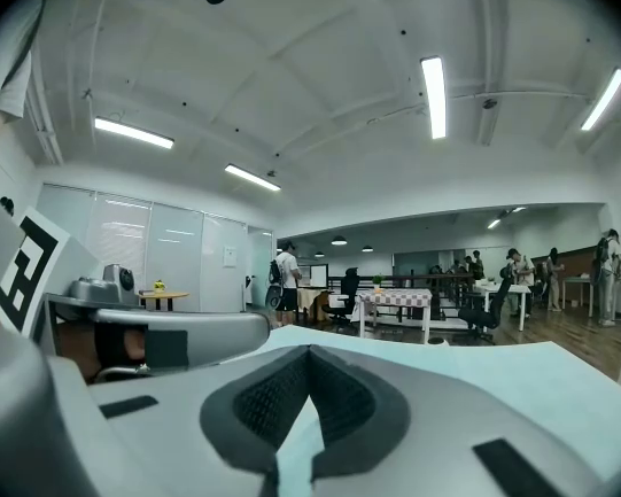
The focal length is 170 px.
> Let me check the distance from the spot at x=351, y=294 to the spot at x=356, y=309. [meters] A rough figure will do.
0.50 meters
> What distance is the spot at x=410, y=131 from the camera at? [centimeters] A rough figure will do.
261 centimeters
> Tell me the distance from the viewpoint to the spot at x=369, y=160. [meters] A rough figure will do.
3.57 meters
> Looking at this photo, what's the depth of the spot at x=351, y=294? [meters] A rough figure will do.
2.80 meters
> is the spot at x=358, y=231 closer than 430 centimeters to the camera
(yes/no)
no
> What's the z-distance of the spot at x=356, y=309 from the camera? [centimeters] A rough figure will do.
230 centimeters
